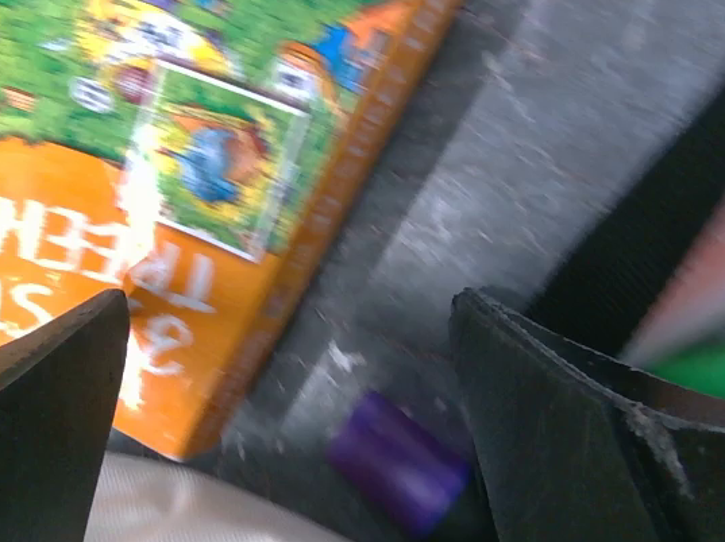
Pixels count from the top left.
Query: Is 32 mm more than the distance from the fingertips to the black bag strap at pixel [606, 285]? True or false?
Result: False.
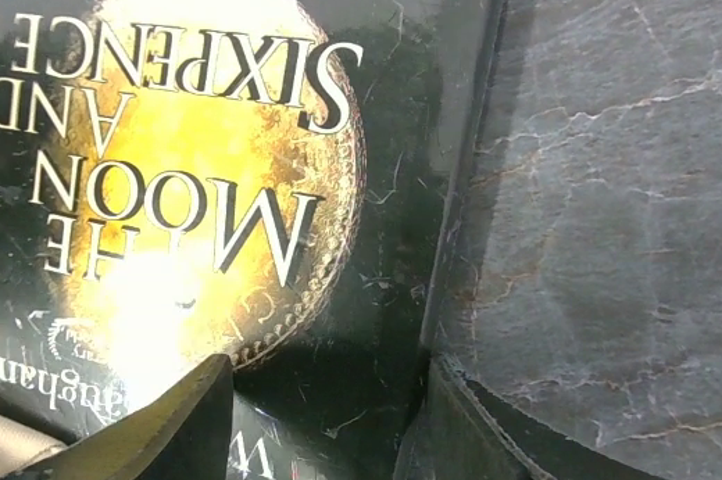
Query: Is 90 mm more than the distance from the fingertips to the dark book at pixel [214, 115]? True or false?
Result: True.
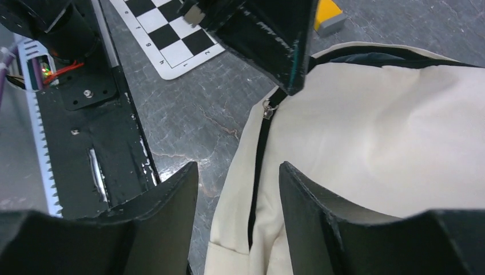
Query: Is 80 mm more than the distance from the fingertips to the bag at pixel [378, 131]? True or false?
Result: False.
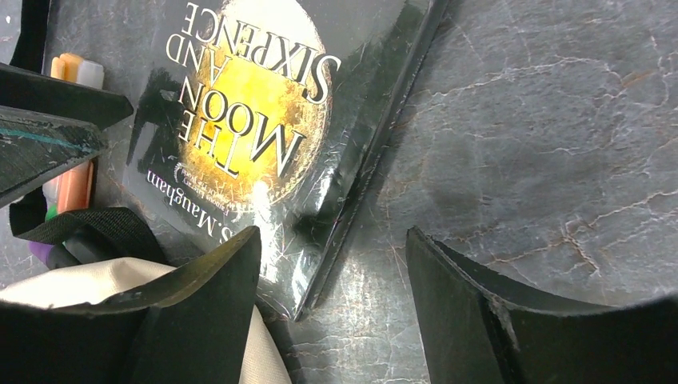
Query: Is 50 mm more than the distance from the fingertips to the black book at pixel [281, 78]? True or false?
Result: False.
